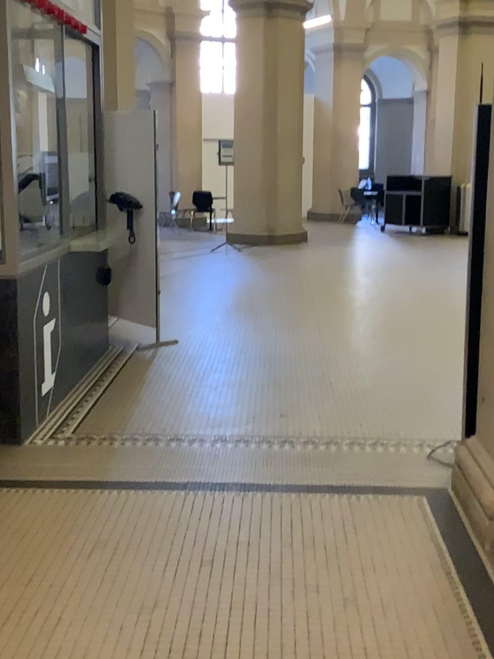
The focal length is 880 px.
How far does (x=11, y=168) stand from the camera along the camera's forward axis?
4.60 metres

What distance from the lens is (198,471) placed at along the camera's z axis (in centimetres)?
442

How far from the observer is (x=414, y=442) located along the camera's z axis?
15.6 ft

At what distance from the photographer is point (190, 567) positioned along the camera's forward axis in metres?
3.42

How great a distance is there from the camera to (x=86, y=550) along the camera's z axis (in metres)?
3.55

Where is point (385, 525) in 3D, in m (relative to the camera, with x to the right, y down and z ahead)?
(0.59, 0.84, 3.80)

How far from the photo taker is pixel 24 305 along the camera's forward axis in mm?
4710

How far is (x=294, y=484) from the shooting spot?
4254 millimetres

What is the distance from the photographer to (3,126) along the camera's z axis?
452cm

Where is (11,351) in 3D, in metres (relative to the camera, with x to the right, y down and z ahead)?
(-1.27, 0.11, 4.72)

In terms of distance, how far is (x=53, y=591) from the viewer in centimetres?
321
